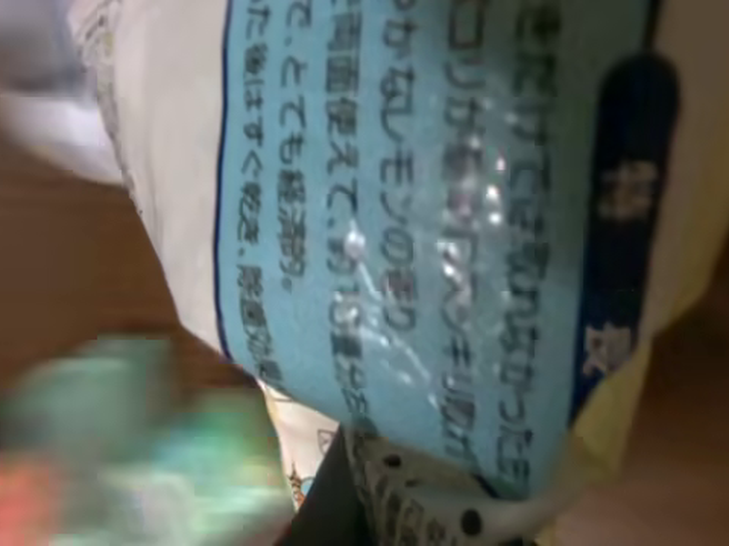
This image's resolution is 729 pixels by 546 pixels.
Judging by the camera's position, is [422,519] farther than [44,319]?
No

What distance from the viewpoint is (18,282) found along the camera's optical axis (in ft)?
1.067

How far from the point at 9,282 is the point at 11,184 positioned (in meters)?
0.069

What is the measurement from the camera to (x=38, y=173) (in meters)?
0.333

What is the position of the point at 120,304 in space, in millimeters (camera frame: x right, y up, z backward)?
(-140, -18, -289)

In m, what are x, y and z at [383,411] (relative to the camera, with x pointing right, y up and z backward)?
(0.003, -0.019, -0.066)

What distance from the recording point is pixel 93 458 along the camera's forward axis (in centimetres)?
24.0

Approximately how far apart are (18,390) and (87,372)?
87 mm

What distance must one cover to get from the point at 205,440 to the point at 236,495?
1.09 inches

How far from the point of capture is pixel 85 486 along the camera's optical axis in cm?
23.8

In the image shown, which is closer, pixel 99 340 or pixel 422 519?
pixel 422 519

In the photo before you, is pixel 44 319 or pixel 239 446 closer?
pixel 239 446

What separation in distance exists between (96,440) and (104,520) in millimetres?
37

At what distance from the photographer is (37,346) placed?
310 millimetres

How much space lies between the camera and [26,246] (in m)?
0.327

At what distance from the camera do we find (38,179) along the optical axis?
0.332 meters

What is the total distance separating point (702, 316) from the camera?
17.8cm

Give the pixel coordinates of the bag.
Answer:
(419, 199)
